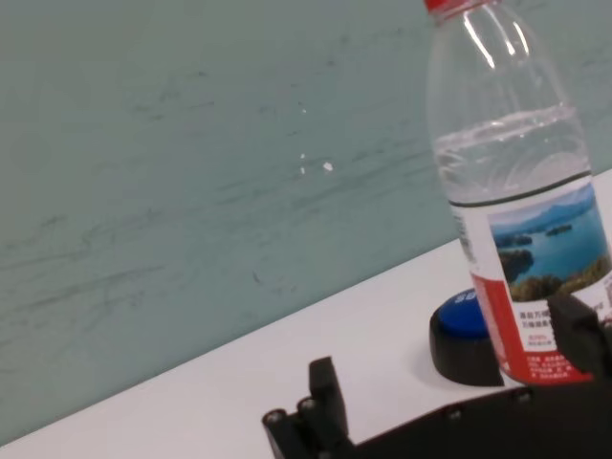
From this vantage point, how far off is the spot at (395, 231)? Tell me briefly.

Approximately 0.600 m.

I'd like the distance from the camera to the spot at (109, 257). Tell me briefly.

The depth is 0.503 m.

From the camera, how far is the spot at (382, 302)? Tell me briefly.

The depth is 0.520 m.

How far back from the lens is the spot at (74, 321)? Tell me briefly.

Depth: 0.499 m.

distance camera the spot at (547, 17)
Tell me briefly.

I'd say 0.634 m.

What's the straight distance from the spot at (35, 178) over to the spot at (395, 231)? Tell me briefly.

Estimated: 0.340 m.

Need depth of the spot at (9, 87) from the camera. Tell me briefly.

Looks like 0.461 m.

What's the camera's distance to the spot at (35, 178)? Tell me briefly.

I'd estimate 0.475 m.

